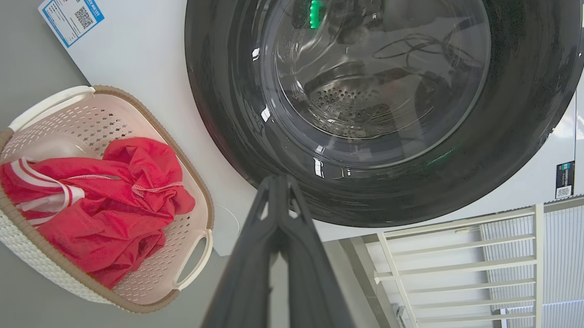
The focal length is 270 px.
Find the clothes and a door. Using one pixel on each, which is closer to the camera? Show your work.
Clothes: at (100, 208), depth ≈ 32.1 cm
Door: at (538, 108), depth ≈ 28.5 cm
Depths: 28.5 < 32.1
Closer: door
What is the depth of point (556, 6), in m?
0.24
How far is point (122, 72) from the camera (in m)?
0.42
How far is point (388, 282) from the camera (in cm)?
140.4
